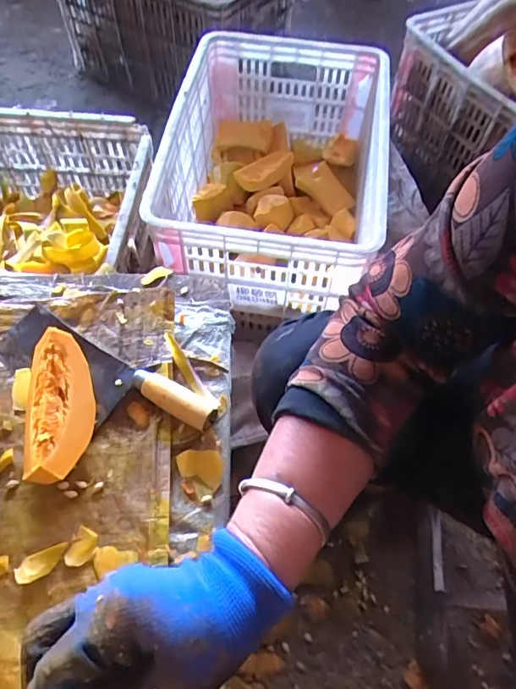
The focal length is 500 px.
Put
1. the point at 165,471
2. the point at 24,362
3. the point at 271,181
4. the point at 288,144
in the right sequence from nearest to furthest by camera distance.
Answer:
the point at 165,471, the point at 24,362, the point at 271,181, the point at 288,144

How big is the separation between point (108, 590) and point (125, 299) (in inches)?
15.84

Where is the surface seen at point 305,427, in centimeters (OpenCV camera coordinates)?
(3.1, 5.3, 31.9)

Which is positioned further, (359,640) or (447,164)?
(447,164)

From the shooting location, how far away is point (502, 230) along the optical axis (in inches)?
10.21

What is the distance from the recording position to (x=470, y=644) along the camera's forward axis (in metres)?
0.715

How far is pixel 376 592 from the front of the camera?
2.456 ft

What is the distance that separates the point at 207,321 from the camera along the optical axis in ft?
1.997

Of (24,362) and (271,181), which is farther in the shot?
(271,181)

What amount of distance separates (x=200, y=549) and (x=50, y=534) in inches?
5.74

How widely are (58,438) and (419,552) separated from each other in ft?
1.891

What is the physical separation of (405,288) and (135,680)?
0.263 m

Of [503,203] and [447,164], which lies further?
[447,164]

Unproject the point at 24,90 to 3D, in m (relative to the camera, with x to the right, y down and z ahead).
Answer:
(-0.641, -0.699, 1.368)

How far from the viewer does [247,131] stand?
107.6cm

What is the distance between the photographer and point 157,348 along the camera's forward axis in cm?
57.8

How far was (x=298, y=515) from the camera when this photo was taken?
29.9 cm

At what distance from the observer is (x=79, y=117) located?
83.9 centimetres

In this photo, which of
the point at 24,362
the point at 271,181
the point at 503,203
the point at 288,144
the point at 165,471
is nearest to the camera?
the point at 503,203

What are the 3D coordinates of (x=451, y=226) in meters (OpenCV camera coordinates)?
(0.112, -0.068, 0.288)

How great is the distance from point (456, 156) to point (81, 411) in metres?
0.880

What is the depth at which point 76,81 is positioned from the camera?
132.0 cm

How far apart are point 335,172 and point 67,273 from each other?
0.603 meters
